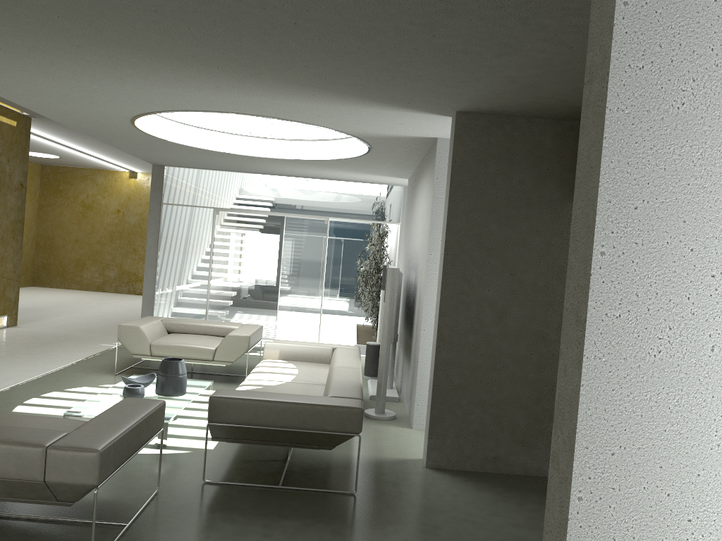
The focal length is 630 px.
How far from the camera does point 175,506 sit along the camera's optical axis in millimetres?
3679

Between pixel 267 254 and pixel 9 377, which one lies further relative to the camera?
pixel 267 254

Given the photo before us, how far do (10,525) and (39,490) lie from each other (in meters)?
0.55

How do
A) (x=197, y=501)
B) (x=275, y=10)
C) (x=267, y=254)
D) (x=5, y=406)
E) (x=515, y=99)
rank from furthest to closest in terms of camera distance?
1. (x=267, y=254)
2. (x=5, y=406)
3. (x=515, y=99)
4. (x=197, y=501)
5. (x=275, y=10)

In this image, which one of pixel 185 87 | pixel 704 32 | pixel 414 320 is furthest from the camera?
pixel 414 320

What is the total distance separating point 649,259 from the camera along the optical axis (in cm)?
176

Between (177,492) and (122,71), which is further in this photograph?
(122,71)

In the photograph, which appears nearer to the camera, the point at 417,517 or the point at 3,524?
the point at 3,524

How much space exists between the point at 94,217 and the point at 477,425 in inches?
578

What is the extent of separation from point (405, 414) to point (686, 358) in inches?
186

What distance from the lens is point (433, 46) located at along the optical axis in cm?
331

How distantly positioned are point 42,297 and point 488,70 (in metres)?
13.5

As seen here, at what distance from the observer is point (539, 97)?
13.5 feet

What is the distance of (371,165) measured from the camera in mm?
7815

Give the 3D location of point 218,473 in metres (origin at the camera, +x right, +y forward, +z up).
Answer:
(-0.98, 4.28, -1.39)

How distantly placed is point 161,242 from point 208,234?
74 centimetres

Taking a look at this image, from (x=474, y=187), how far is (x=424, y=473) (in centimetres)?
216

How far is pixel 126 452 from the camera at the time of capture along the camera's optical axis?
322 cm

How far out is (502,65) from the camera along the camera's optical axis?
3535 millimetres

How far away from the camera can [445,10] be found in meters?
2.82

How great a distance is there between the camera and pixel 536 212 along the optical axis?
471cm

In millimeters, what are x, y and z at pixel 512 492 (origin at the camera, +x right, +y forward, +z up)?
(1056, 4367, -1554)

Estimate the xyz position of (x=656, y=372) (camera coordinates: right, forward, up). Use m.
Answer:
(0.84, 1.77, -0.29)
